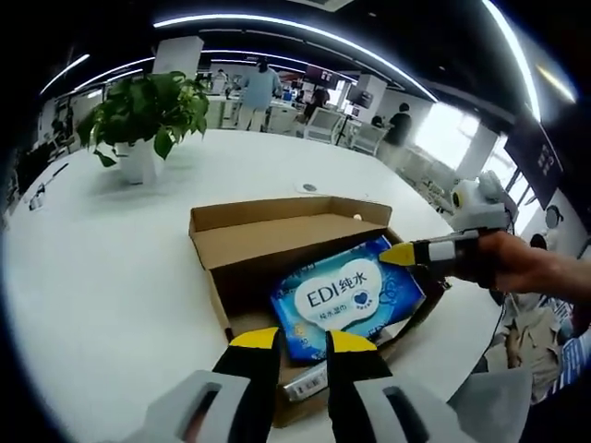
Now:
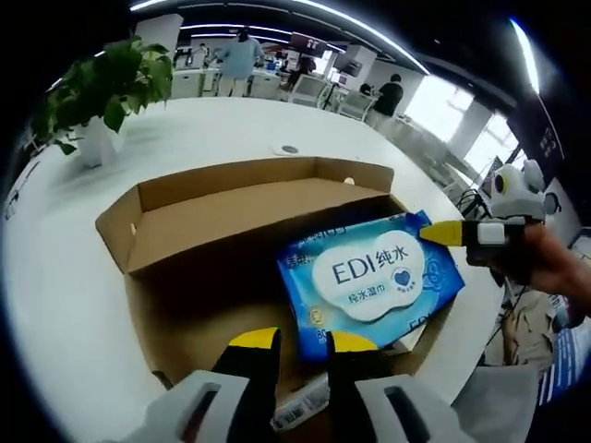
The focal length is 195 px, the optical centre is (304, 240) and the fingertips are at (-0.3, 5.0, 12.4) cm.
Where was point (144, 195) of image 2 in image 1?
[197, 218]
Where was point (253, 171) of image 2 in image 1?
[281, 207]
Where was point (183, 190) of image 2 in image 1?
[227, 218]
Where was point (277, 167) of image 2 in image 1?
[300, 204]
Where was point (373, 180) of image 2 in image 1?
[375, 216]
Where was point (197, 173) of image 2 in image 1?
[238, 205]
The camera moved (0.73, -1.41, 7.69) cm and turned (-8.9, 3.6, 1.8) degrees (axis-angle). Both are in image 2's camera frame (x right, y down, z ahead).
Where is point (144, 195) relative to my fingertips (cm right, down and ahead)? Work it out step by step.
In image 1: (197, 218)
Lens distortion: too large to triangulate
Estimated depth ≈ 17.4 cm
Right of the camera ≈ -19.6 cm
Down from the camera ≈ -5.6 cm
Offset = (right, down, depth) - fingertips = (-19.6, -5.6, 17.4) - (-0.3, 5.0, 12.4) = (-19.3, -10.6, 5.0) cm
Is that point where the fingertips would close? no
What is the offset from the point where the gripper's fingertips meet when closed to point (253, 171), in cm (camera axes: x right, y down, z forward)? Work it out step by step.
In image 1: (281, 207)
Lens distortion: too large to triangulate
Estimated depth ≈ 26.4 cm
Right of the camera ≈ -7.4 cm
Down from the camera ≈ -10.1 cm
Offset = (right, down, depth) - fingertips = (-7.4, -10.1, 26.4) - (-0.3, 5.0, 12.4) = (-7.1, -15.1, 14.0) cm
Is that point where the fingertips would close? no
